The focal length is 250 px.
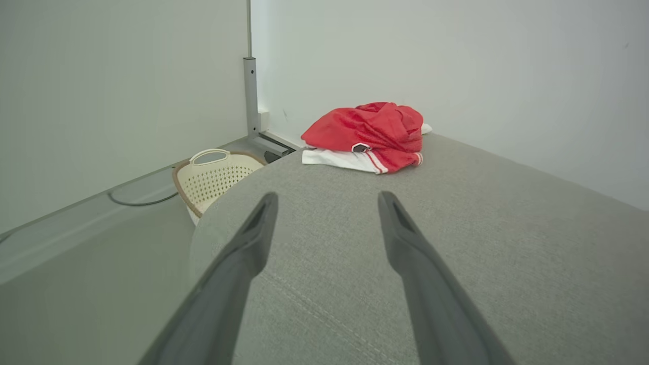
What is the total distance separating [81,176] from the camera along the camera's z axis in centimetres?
61.3

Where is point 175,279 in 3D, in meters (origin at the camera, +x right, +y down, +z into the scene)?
(-0.355, 0.199, 0.573)

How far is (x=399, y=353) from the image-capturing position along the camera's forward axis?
20.3cm

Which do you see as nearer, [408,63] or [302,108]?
[408,63]

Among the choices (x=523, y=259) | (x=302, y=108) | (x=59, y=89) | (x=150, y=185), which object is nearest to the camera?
(x=523, y=259)

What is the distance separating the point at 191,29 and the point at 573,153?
1.037m

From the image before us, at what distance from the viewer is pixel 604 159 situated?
52.8cm

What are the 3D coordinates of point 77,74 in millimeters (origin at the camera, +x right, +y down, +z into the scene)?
(-565, -272, 531)

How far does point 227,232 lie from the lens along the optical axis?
0.301 metres

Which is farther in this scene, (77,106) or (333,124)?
(77,106)

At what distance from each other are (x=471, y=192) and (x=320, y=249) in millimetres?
224

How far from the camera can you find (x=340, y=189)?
1.094ft

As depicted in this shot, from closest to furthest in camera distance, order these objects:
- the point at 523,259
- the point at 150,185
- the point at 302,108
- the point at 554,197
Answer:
the point at 523,259, the point at 554,197, the point at 150,185, the point at 302,108

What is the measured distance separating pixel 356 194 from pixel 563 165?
0.586m

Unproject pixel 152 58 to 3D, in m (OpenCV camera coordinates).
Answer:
(-0.463, -0.362, 0.642)

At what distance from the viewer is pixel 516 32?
534 mm

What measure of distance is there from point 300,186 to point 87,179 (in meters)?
0.660

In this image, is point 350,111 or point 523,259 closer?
point 523,259

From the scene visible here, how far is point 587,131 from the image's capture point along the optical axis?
1.730 ft

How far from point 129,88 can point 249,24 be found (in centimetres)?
44.3

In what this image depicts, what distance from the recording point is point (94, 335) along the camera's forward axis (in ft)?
1.466

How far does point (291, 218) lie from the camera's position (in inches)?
11.79

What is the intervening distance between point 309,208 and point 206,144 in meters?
0.727
